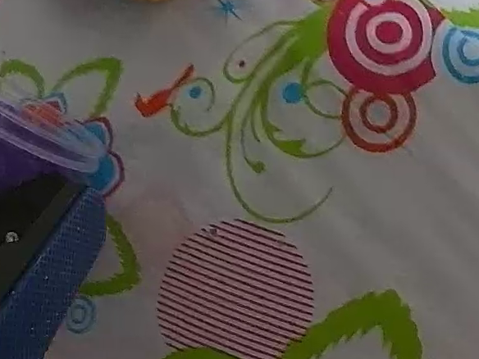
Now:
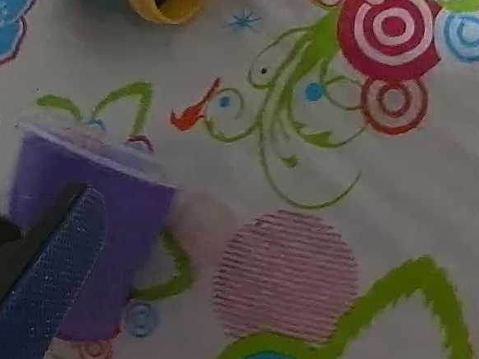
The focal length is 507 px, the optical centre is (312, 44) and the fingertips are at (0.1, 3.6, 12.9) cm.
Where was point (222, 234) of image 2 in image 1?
[173, 236]
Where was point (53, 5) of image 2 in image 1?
out of view
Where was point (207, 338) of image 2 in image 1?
[144, 345]
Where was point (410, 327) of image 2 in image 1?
out of view
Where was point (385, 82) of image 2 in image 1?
[372, 93]
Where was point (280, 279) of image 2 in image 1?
[229, 294]
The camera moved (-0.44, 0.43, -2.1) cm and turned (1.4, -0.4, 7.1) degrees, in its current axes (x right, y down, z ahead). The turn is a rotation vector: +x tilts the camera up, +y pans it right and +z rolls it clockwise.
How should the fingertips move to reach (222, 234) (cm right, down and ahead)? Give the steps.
In image 1: (173, 236)
Lens distortion: too large to triangulate
Depth by eye ~ 20.0 cm
Right of the camera ~ -3.8 cm
Down from the camera ~ 8.0 cm
From the fingertips = (right, down, depth) - fingertips = (-3.8, 8.0, 20.0) - (0.1, 3.6, 12.9) = (-3.9, 4.4, 7.1) cm
Between the fingers? no
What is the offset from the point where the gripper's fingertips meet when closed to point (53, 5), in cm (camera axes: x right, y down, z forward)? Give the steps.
In image 1: out of view, so can't triangulate
Depth by eye ~ 28.7 cm
Right of the camera ~ -16.2 cm
Down from the camera ~ -2.5 cm
From the fingertips = (right, down, depth) - fingertips = (-16.2, -2.5, 28.7) - (0.1, 3.6, 12.9) = (-16.3, -6.1, 15.8) cm
Between the fingers? no
